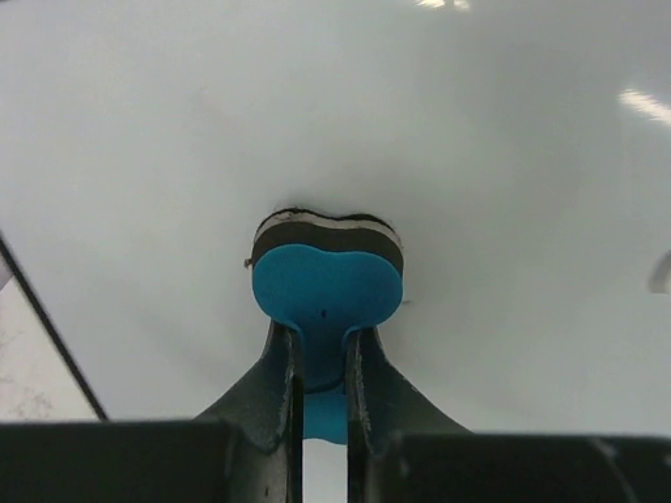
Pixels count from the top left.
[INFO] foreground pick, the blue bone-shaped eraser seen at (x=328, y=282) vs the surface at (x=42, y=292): the blue bone-shaped eraser seen at (x=328, y=282)
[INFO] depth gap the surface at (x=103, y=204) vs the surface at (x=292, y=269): 27 mm
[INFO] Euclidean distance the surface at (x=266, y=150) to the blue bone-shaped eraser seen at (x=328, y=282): 37 mm
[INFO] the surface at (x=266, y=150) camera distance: 129 mm
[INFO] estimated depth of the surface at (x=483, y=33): 105 mm
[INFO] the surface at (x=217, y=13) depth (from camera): 114 mm
